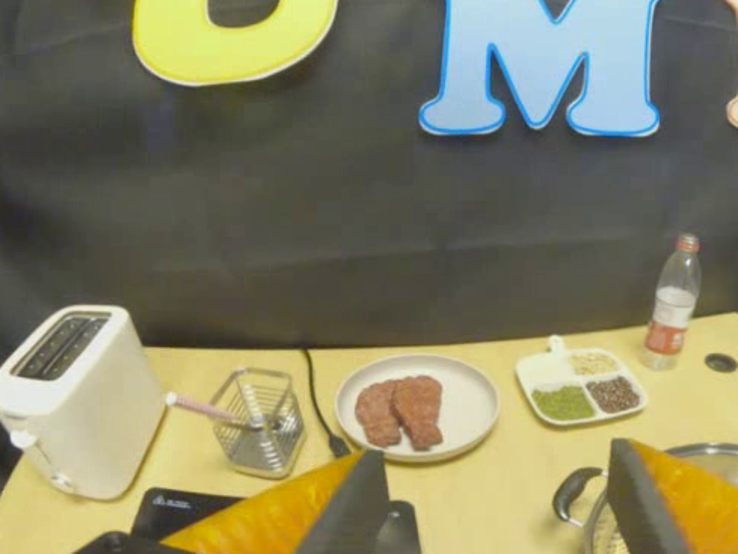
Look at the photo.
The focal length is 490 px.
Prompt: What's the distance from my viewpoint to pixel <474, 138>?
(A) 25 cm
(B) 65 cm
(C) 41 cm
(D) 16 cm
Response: B

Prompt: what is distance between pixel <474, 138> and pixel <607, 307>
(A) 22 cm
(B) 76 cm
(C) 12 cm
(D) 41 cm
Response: D

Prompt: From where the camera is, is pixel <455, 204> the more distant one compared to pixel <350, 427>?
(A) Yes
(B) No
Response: A

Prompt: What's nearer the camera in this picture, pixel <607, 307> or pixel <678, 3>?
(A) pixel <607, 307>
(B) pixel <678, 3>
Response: B

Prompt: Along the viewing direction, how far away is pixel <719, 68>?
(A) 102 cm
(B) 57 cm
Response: B

